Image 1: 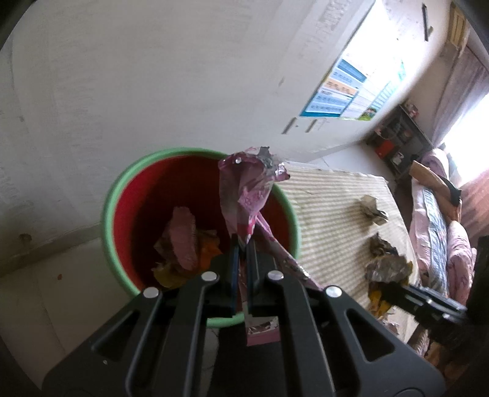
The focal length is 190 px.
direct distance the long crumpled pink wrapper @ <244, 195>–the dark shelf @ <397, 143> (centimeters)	269.8
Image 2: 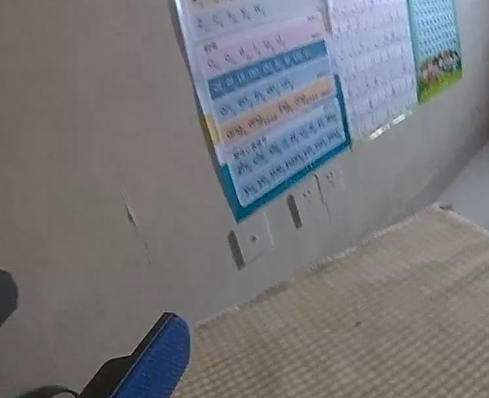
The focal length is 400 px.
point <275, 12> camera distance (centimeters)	77.7
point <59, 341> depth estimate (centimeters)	60.9
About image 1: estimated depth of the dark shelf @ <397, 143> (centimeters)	177.6
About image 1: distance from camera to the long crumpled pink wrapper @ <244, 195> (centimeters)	9.9
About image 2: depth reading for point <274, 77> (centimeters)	81.3
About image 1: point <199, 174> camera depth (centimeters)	30.1
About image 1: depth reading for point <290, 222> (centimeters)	24.8
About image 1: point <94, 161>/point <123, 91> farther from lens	point <94, 161>
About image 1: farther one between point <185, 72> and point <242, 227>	point <185, 72>
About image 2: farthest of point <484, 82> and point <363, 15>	point <484, 82>
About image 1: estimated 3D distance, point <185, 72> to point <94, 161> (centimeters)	27.0
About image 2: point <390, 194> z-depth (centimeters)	117.8
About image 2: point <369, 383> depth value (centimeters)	34.5
